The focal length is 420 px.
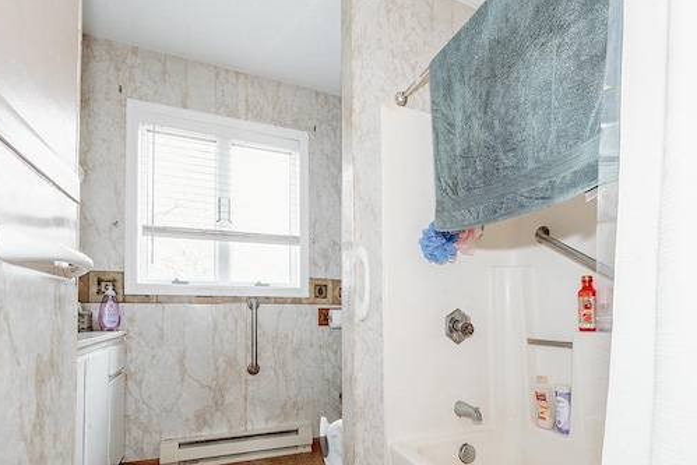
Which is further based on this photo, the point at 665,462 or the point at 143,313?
the point at 143,313

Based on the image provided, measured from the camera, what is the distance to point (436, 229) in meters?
1.67

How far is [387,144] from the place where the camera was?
5.83 feet

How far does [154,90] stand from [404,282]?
2.00m

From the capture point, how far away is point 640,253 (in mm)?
592

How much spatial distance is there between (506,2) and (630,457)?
1.26 metres

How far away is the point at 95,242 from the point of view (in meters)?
2.46

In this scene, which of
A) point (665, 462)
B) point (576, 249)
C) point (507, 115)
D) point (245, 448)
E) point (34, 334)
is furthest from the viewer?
point (245, 448)

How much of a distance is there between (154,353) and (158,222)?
0.77 metres

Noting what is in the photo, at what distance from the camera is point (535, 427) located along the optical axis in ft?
5.31

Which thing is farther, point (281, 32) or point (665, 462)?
point (281, 32)

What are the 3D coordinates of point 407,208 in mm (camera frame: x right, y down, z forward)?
(255, -100, 1775)

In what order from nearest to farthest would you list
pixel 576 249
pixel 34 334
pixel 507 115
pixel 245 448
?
pixel 34 334, pixel 507 115, pixel 576 249, pixel 245 448

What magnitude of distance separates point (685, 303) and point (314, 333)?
2.42m

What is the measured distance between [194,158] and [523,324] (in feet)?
7.12

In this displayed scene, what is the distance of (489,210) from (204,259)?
195 cm

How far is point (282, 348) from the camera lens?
268cm

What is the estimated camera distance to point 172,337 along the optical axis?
8.17 feet

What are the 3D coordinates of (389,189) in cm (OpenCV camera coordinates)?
(18, -18, 176)

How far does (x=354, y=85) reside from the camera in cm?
178

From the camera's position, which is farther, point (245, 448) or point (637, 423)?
point (245, 448)

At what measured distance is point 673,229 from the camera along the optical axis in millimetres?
551

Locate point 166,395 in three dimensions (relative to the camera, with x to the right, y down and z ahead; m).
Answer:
(-1.02, 0.93, 2.43)
